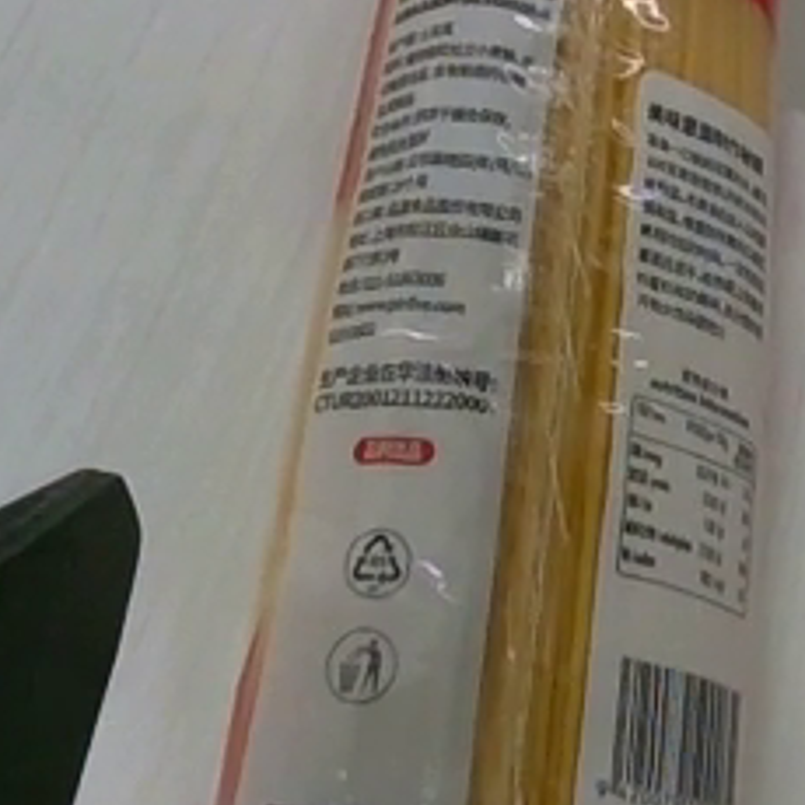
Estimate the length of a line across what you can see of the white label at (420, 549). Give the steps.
True span ≈ 3.2 cm
Endpoints: (293, 532), (490, 559)
Apparent span = √((490 - 293)² + (559 - 532)²) = 199 px
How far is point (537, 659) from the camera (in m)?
0.204
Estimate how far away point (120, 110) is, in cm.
26.0
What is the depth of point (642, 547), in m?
0.218
